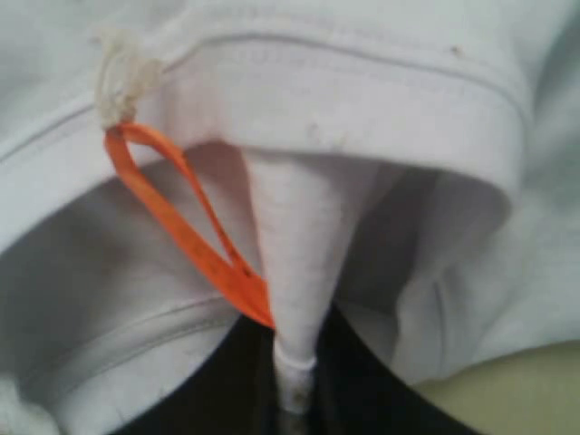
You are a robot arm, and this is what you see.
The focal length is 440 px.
How far apart are the point at <328, 394> and the point at <260, 396> in real space, point to point? Answer in cm.
-> 1.0 cm.
How far does the point at <247, 350> lie from the point of view of this shot?
A) 17.9 cm
B) 8.3 cm
-> B) 8.3 cm
From where this photo was taken, how far away is the point at <260, 396>?
A) 3.3 cm
B) 13.8 cm
C) 6.8 cm
-> C) 6.8 cm
